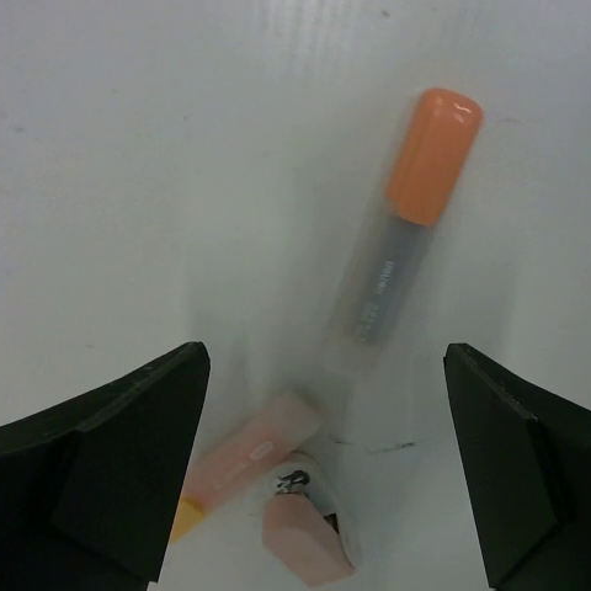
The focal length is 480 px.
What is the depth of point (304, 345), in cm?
20.9
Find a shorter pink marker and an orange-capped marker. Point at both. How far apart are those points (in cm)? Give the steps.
Shorter pink marker: pixel (249, 456), depth ≈ 21.7 cm
Orange-capped marker: pixel (378, 289), depth ≈ 18.5 cm
Difference in the image plane ≈ 9.3 cm
Depth difference = 21.7 - 18.5 = 3.2 cm
Straight-line distance = √(difference in the image plane² + depth difference²) = √(9.3² + 3.2²) = 9.8 cm
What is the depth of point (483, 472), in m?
0.11
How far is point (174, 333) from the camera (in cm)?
20.7
